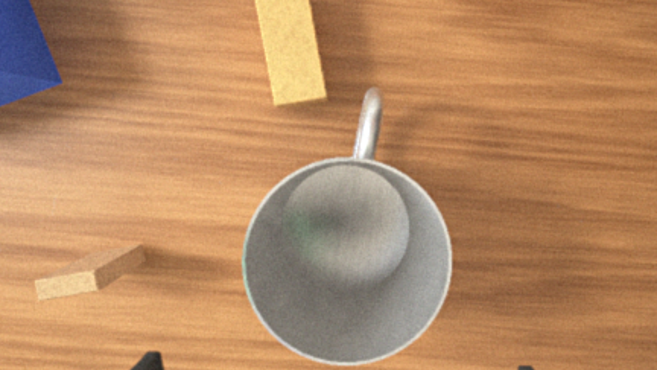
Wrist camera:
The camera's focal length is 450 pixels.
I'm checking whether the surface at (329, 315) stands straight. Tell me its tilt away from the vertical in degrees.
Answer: About 7°.
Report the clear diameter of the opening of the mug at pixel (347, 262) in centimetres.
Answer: About 9.7 cm.
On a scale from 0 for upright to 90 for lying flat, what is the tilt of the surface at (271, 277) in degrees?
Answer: About 6°.
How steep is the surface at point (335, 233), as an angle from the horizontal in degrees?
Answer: About 0°.
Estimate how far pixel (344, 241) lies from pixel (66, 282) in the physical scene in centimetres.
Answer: About 15.5 cm.
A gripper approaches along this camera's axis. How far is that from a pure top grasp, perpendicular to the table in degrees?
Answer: About 7°.
